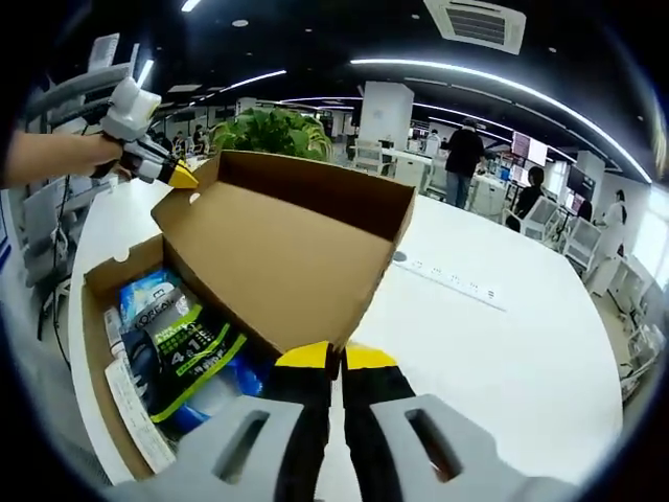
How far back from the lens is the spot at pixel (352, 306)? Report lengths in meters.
0.16 meters

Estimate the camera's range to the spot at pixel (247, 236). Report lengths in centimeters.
22 centimeters

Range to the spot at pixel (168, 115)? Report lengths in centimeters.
414 centimeters

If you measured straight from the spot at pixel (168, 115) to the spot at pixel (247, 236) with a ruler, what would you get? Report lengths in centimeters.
725 centimeters

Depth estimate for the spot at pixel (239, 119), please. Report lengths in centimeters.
47 centimeters

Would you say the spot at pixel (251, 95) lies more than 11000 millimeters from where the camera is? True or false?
False

